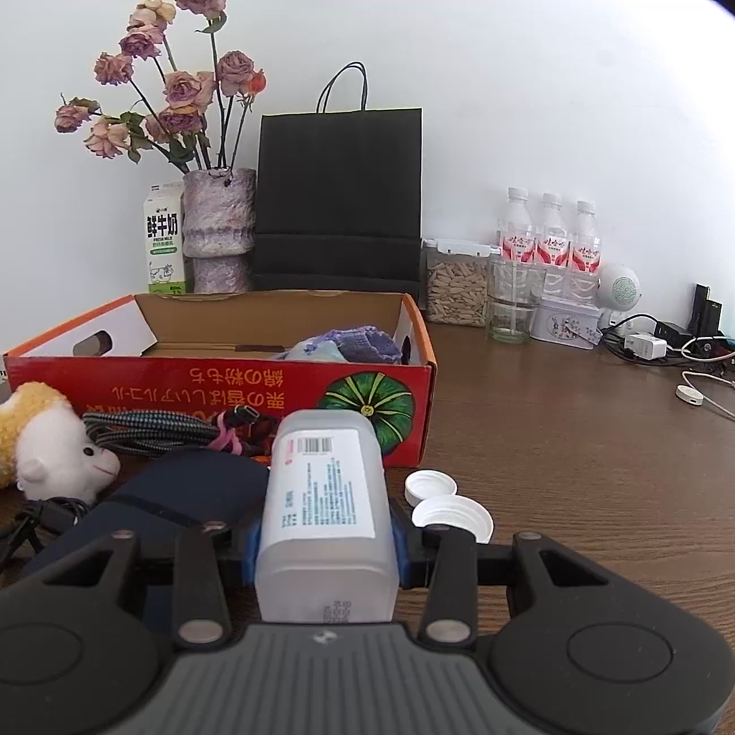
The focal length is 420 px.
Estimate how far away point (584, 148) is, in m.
0.522
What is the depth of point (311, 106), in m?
0.601
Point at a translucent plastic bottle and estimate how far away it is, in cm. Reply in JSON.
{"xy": [327, 565], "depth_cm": 8.9}
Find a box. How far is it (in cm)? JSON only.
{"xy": [170, 371], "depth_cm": 25.6}
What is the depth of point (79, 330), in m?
0.366
